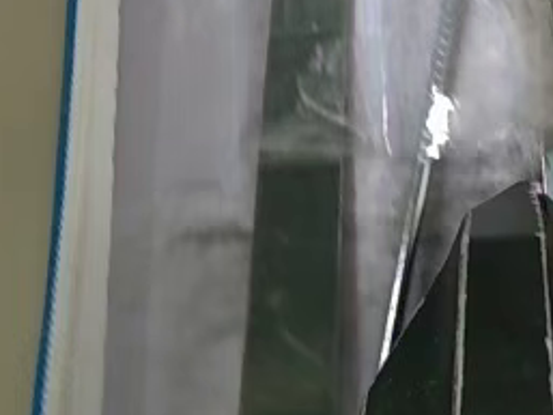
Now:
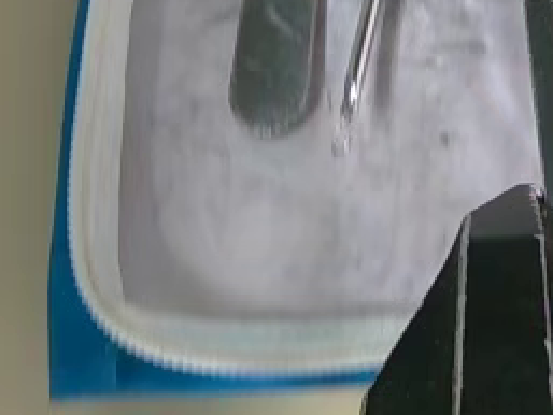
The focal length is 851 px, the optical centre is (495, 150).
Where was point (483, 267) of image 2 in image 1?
on the gripper
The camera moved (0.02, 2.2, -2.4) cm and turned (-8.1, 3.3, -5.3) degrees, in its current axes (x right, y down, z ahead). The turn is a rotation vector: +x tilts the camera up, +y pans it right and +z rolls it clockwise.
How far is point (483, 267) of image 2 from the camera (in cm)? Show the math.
Same point in image 1: it moves with the camera, so can't triangulate
Estimated depth ≈ 7.4 cm
